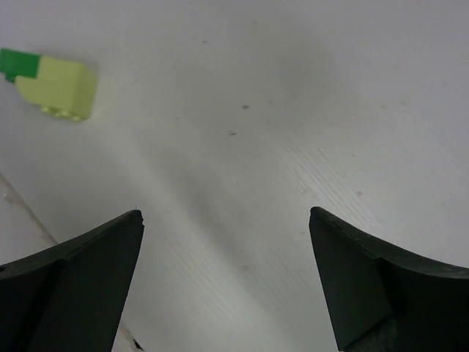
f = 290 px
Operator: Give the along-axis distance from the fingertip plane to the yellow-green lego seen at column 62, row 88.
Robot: 11.8 cm.
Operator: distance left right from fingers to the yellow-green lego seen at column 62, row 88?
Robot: 13.0 cm left.
